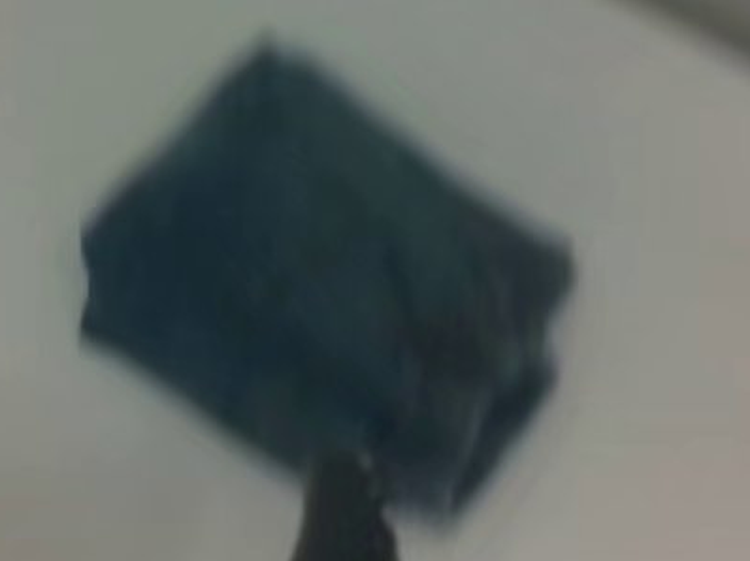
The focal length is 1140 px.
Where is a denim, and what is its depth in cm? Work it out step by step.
Position in the image: (302, 273)
Edge pixels: (151, 164), (519, 429)
Size in pixels = √((519 − 151)² + (429 − 164)²) = 453 px
True size ≈ 25.9 cm
Depth = focal length × true size ÷ size in pixels = 1140 × 25.9 ÷ 453 = 65.2 cm
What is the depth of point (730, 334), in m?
0.631
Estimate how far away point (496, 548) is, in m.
0.595
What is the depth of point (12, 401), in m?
0.647
